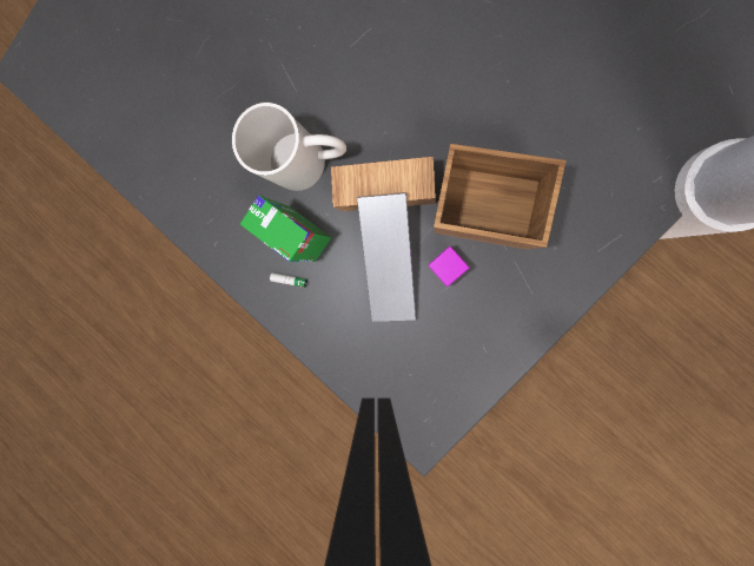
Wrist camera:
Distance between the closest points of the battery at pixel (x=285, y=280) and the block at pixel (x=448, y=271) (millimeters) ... 146
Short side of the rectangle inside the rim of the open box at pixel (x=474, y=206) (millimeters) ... 69
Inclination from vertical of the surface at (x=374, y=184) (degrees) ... 90
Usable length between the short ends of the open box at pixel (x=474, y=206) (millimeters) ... 94
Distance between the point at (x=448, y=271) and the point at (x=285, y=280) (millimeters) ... 192
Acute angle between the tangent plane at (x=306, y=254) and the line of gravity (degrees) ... 0
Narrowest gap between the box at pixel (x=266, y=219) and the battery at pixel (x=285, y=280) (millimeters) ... 23
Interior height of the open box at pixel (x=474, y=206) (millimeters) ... 73
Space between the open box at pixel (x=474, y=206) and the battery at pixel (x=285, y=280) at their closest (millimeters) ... 161
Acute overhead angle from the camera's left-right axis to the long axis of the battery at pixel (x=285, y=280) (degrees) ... 10
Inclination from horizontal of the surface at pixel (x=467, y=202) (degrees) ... 0
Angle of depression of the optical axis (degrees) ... 80
